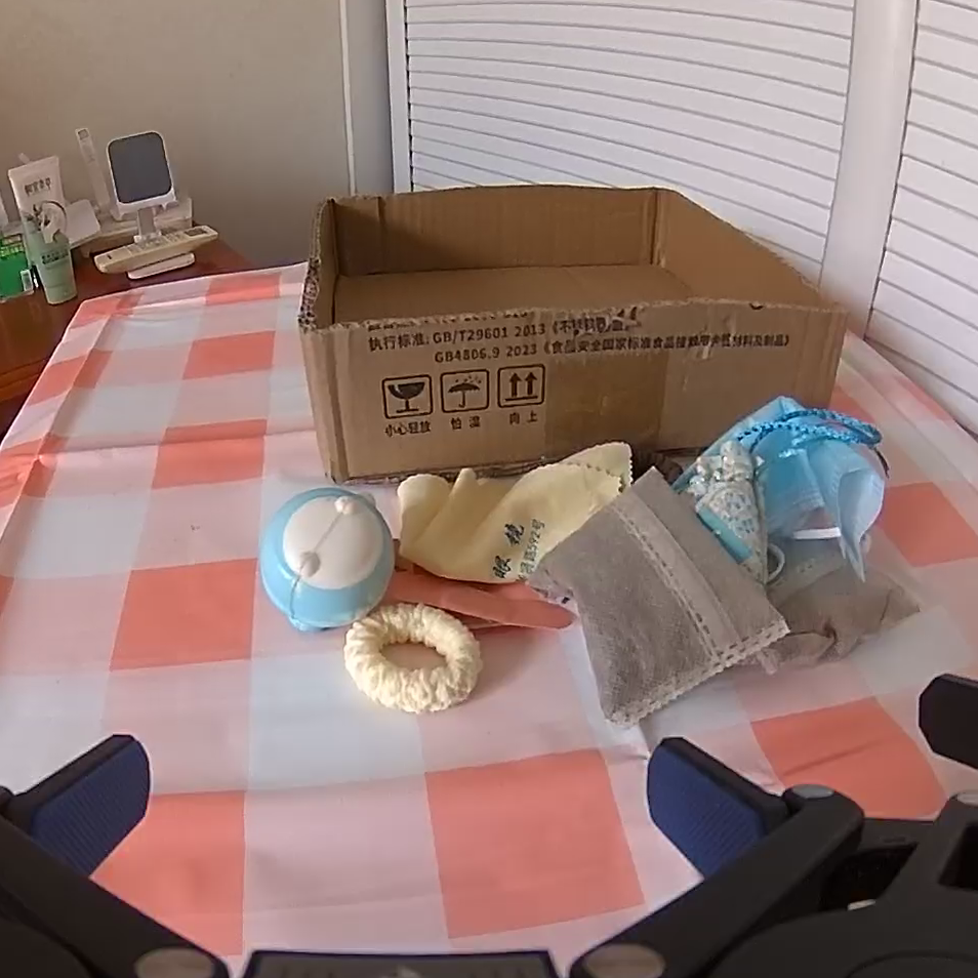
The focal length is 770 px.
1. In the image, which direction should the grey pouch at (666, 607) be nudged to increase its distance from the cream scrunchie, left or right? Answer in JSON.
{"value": "right"}
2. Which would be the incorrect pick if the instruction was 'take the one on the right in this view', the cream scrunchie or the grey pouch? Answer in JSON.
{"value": "the cream scrunchie"}
